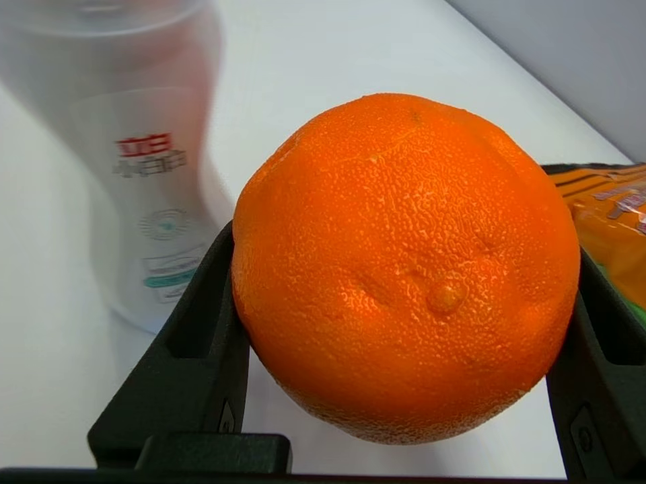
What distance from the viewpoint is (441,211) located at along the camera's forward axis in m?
0.07

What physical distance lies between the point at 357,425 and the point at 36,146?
22.6 centimetres

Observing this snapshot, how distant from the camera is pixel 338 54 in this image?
0.31 m

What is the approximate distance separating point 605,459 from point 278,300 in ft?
0.21

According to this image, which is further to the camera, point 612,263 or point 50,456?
point 612,263

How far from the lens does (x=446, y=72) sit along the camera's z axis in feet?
1.07

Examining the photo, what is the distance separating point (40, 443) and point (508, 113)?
1.089ft

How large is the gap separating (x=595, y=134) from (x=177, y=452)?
0.35m

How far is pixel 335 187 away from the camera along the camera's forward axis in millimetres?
79

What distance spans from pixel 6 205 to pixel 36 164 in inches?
1.13

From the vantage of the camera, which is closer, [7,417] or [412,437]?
[412,437]

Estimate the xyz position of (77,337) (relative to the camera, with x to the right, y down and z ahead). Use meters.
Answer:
(-0.100, 0.039, 0.168)

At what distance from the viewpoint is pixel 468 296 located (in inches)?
2.89

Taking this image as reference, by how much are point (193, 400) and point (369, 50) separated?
0.31 metres

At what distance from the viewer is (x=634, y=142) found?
0.30 meters

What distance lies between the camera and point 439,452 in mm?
174

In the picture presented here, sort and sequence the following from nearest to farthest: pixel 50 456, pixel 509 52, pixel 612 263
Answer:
pixel 50 456, pixel 612 263, pixel 509 52

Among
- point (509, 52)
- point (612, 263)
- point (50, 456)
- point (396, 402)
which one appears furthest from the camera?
point (509, 52)

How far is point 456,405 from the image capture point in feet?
0.25

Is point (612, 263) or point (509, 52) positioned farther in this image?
point (509, 52)

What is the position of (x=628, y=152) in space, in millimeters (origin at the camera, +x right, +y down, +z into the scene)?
(220, -64, 307)

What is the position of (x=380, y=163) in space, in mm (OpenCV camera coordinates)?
(10, -14, 79)

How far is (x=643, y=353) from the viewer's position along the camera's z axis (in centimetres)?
8.2
